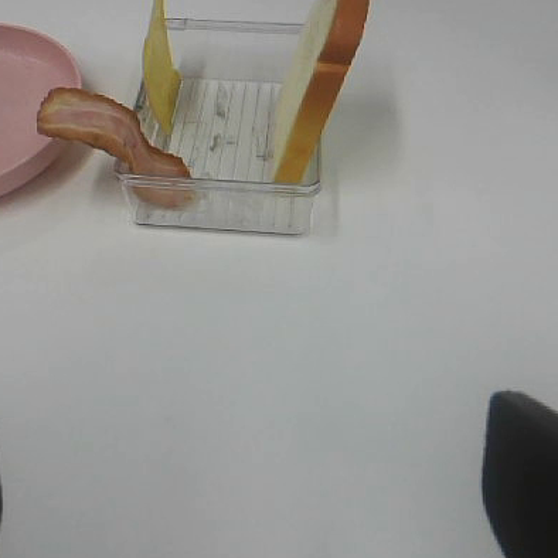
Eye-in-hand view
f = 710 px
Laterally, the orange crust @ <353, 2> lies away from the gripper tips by 77 mm to the right.
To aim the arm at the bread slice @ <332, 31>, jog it 65 mm to the right and 53 mm up.
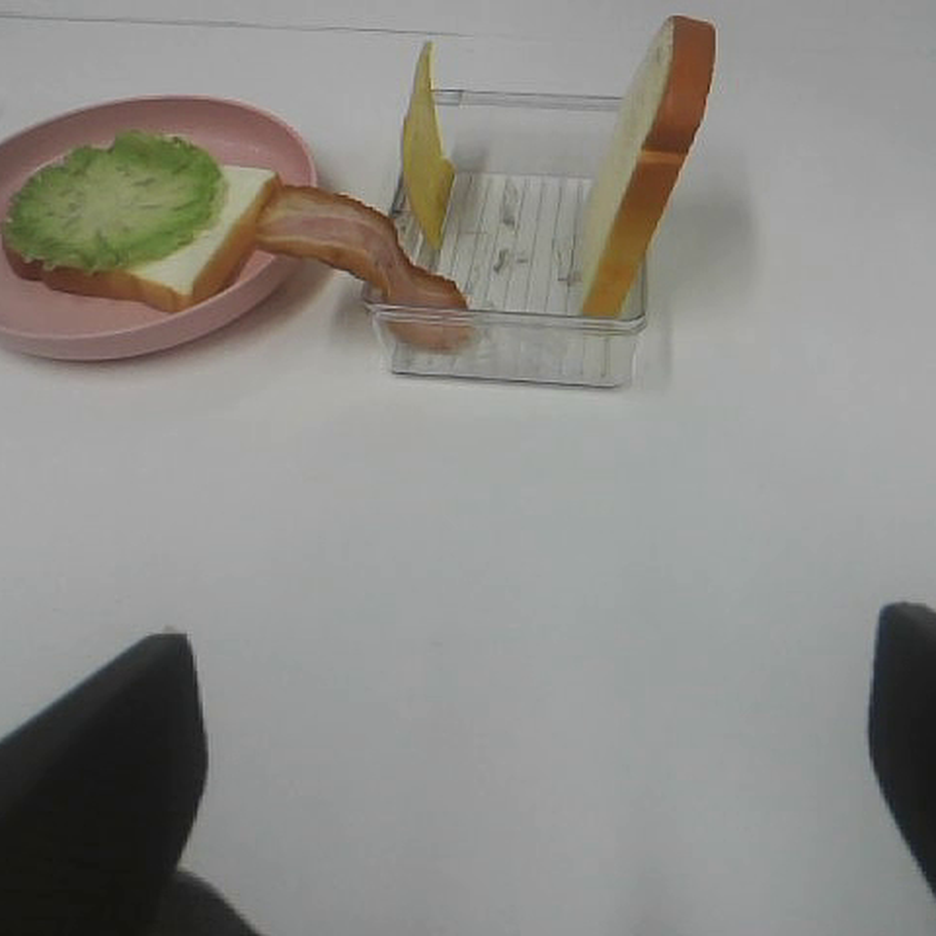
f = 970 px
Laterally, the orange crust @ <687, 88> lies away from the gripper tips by 75 mm to the right.
